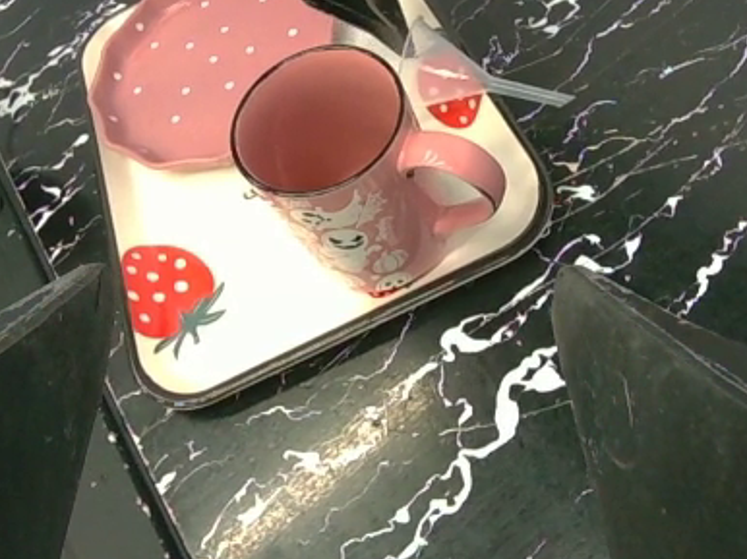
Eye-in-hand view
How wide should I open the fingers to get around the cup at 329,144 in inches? Around 3.1 inches across.
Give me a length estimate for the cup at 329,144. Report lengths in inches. About 5.2 inches, I think.
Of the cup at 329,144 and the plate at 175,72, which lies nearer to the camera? The cup is closer.
